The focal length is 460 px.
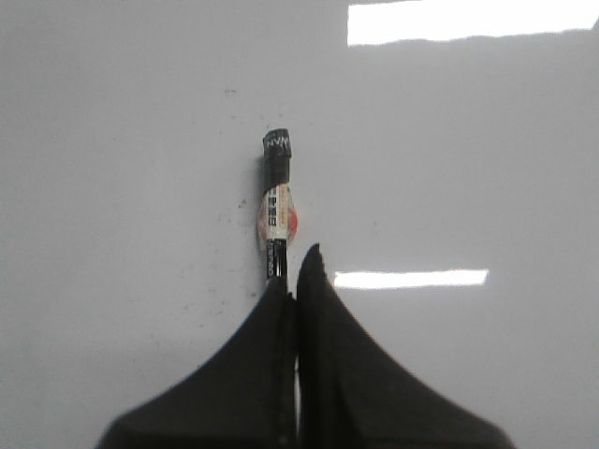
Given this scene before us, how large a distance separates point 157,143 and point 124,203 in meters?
0.053

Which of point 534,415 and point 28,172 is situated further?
point 28,172

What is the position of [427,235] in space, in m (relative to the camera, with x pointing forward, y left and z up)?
(0.344, -0.095, -0.024)

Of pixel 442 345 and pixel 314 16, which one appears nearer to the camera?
pixel 442 345

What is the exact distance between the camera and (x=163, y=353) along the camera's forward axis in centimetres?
32.6

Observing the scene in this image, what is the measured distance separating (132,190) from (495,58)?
30.7cm

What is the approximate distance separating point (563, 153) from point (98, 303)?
36.7cm

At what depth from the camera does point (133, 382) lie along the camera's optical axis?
0.321 m

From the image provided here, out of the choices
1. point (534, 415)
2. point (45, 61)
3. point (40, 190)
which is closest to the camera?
point (534, 415)

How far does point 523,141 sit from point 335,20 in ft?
0.591

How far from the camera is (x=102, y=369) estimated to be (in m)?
0.323

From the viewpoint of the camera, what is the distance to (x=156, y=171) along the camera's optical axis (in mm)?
355

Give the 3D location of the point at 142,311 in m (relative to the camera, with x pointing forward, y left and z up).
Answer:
(0.332, 0.113, -0.077)

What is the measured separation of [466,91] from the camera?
37.0 cm

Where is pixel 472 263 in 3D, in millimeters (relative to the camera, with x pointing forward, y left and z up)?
(339, -126, -44)

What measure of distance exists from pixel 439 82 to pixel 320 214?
0.145 meters

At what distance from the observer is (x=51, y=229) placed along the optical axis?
34.5 cm

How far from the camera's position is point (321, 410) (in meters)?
0.075

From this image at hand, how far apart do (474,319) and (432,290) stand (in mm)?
34

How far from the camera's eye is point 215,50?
1.238 feet

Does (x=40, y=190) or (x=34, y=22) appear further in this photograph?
(x=34, y=22)

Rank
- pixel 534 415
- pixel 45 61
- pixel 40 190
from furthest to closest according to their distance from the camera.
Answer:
pixel 45 61 > pixel 40 190 > pixel 534 415

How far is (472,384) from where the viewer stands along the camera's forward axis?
0.319 metres
